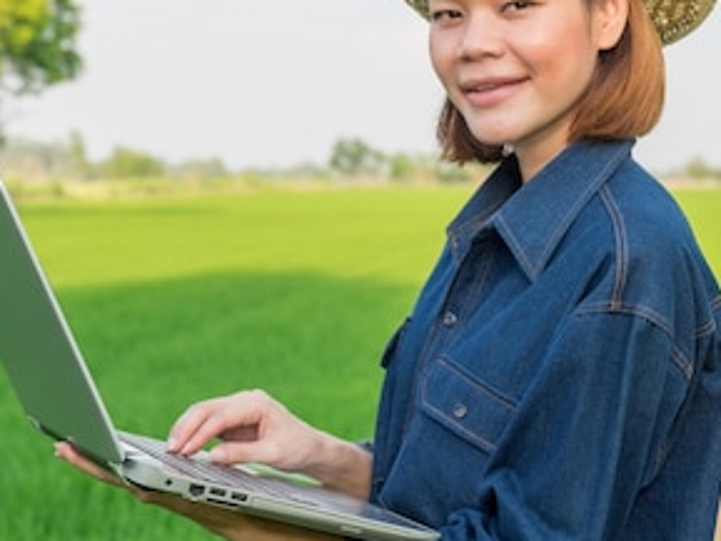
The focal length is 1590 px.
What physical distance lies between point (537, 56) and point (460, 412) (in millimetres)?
396

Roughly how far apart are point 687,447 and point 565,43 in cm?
45

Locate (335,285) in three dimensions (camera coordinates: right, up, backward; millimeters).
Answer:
(-317, -189, -20120)

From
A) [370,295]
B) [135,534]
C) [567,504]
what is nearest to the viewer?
[567,504]

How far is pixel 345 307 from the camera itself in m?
16.8

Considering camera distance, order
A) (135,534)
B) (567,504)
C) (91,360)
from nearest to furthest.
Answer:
(567,504) → (135,534) → (91,360)

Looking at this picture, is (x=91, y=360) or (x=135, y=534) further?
(x=91, y=360)

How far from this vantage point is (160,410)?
9.22 meters

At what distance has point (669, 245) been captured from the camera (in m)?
1.57

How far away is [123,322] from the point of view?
1477 centimetres

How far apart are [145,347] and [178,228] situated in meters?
25.0

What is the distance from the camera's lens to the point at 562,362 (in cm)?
151

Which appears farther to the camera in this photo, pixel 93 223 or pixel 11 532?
pixel 93 223

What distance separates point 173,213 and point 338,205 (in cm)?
1032

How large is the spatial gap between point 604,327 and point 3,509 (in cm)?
529

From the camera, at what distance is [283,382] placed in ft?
34.8

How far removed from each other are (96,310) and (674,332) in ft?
49.1

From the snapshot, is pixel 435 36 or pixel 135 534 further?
pixel 135 534

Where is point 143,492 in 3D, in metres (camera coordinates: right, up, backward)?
(-0.21, -0.22, -1.55)

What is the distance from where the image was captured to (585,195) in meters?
1.65

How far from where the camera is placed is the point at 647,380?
1.54 metres

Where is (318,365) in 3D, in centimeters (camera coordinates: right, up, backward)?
(-31, -69, -1159)

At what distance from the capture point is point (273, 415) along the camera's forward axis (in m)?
1.88
